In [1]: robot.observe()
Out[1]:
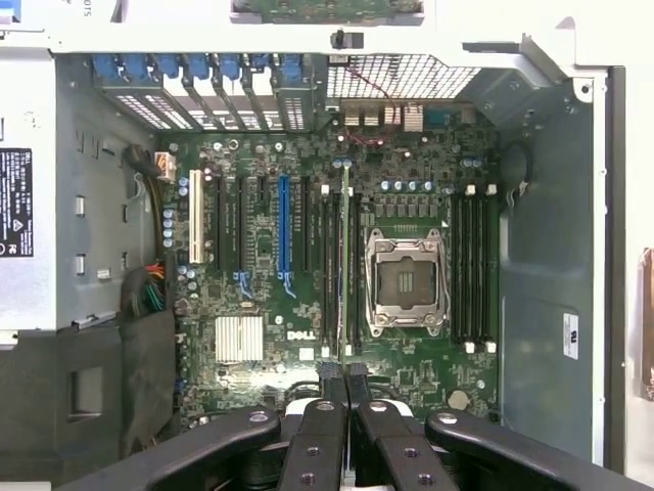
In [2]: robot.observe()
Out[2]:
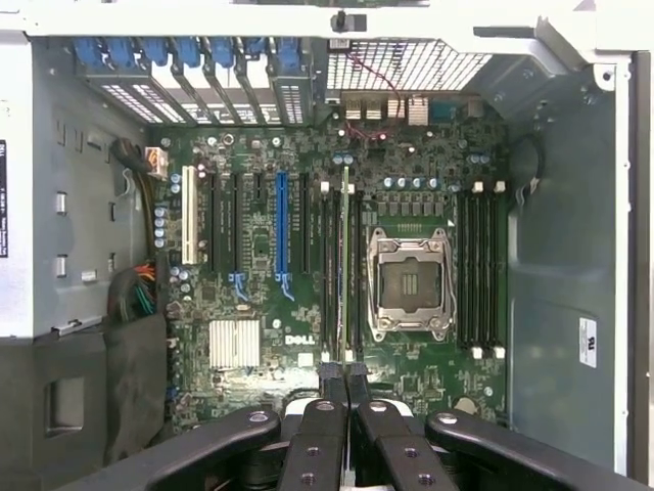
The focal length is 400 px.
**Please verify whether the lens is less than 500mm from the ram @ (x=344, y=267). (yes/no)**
Yes

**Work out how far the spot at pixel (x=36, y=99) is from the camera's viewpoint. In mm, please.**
Approximately 223mm

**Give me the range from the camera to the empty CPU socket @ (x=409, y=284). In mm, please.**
Approximately 369mm

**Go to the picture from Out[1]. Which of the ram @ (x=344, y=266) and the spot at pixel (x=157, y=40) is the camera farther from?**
The ram @ (x=344, y=266)

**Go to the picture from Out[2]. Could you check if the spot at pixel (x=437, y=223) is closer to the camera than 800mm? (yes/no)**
Yes

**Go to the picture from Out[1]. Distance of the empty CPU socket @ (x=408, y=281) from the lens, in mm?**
Approximately 388mm

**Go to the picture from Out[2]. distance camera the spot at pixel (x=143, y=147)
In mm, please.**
Approximately 359mm

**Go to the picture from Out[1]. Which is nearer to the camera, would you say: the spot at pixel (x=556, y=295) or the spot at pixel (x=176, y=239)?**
The spot at pixel (x=556, y=295)

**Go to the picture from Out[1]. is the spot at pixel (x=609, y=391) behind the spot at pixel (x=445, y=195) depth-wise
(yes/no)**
No

